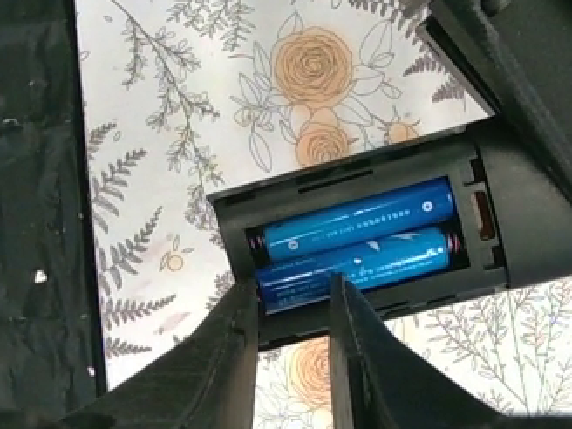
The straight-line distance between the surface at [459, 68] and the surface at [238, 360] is 92 millimeters.
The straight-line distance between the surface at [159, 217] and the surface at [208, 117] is 54 millimeters.
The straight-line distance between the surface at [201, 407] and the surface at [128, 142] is 269 millimeters.
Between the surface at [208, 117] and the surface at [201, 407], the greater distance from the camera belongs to the surface at [208, 117].
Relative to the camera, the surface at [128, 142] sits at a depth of 335 millimeters.
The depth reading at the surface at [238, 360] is 105 millimeters.
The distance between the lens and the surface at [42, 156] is 338 millimeters.
